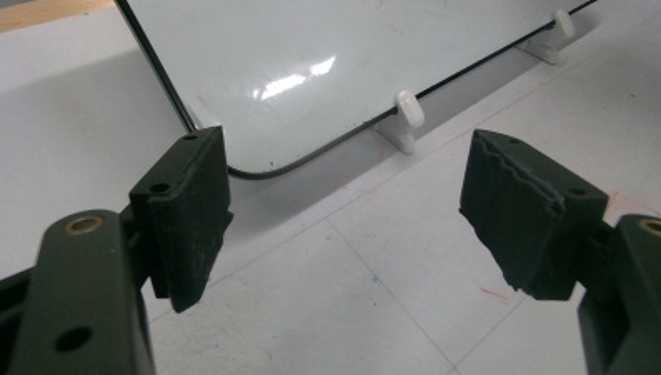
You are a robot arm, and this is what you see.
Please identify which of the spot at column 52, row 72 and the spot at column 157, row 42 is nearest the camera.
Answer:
The spot at column 157, row 42 is nearer.
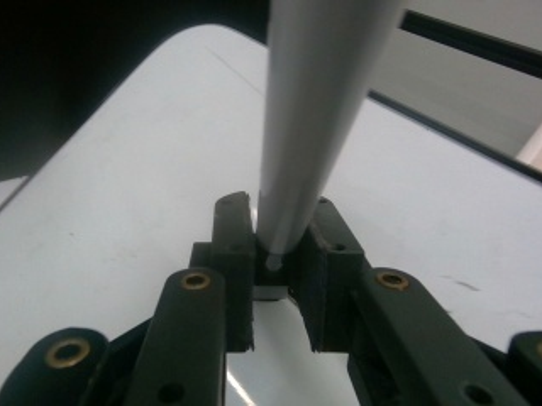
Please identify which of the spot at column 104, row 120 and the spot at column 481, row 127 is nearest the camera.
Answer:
The spot at column 104, row 120 is nearer.
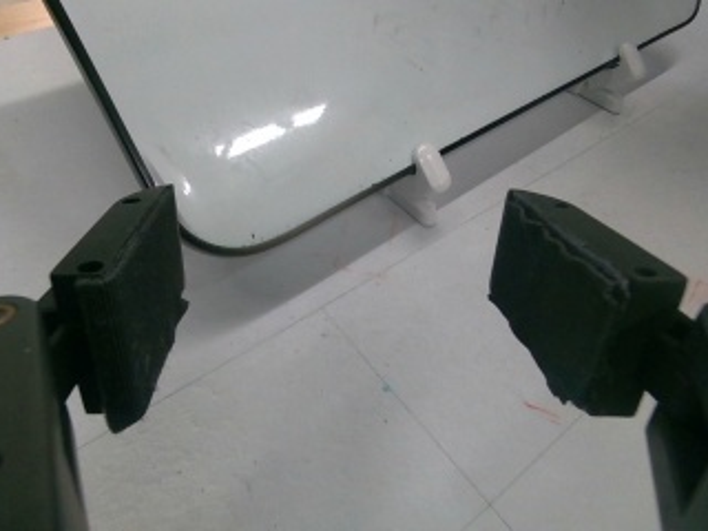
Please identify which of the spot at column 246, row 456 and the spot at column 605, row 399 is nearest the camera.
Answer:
The spot at column 605, row 399 is nearer.
